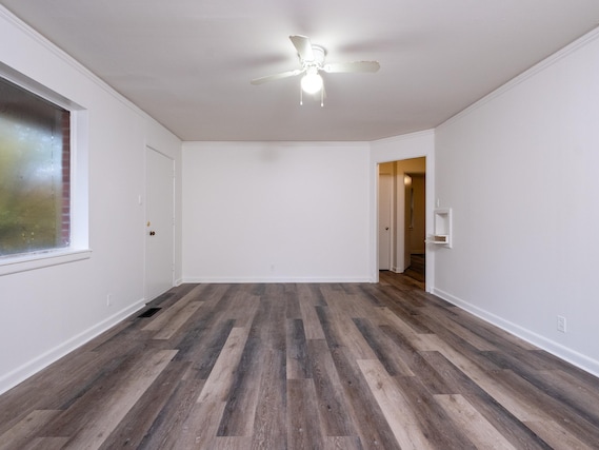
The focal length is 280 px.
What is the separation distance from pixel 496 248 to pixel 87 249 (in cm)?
413

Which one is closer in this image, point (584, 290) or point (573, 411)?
point (573, 411)

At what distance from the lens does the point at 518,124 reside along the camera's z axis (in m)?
2.82

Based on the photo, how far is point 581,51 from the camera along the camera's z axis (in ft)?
7.25

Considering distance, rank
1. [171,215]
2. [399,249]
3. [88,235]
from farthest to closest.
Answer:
[399,249] → [171,215] → [88,235]

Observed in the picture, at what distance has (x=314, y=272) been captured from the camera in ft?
16.7

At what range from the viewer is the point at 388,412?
1663 millimetres

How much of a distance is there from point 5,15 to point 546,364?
4623mm

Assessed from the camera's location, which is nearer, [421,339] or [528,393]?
[528,393]

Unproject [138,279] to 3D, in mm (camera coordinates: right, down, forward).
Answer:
(-2015, 686, 3509)

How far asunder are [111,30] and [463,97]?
345 centimetres

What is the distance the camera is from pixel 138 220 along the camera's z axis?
352 cm

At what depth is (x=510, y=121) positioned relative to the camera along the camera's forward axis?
2915mm

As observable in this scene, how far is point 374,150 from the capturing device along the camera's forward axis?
5.01 meters

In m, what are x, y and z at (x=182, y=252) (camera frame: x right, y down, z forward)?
(-2.07, 0.49, 4.99)

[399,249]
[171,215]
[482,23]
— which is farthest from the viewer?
[399,249]

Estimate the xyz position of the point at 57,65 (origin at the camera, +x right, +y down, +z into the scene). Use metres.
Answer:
(-1.98, -1.30, 2.29)

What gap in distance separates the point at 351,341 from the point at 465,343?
105 cm

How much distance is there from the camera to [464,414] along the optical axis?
1.65 metres

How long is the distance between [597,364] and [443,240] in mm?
2114

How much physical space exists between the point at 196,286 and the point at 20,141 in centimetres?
311

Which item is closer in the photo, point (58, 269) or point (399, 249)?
point (58, 269)

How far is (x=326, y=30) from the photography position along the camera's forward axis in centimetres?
208
